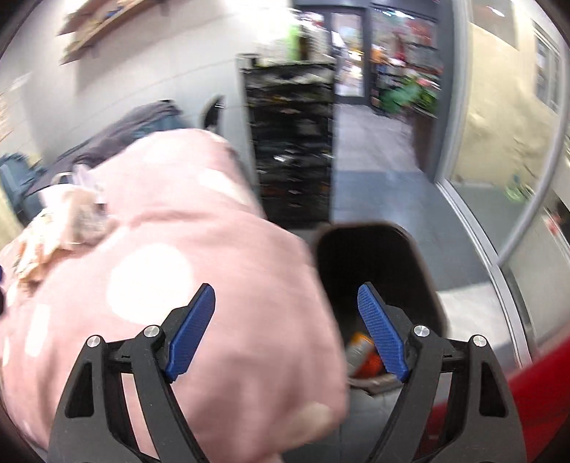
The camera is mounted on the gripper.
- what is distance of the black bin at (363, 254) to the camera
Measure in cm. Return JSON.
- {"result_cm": 46.7}
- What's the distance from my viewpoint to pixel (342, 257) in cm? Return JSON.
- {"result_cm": 47.2}
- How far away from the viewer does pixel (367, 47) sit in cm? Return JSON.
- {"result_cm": 267.1}
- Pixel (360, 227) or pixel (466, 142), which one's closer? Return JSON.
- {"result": "pixel (360, 227)"}
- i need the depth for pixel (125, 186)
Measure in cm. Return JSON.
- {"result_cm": 32.7}
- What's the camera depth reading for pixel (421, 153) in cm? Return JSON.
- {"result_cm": 161.0}
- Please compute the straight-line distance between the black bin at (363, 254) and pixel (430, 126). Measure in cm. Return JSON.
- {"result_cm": 156.7}
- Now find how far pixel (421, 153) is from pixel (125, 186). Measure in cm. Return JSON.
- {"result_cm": 205.4}
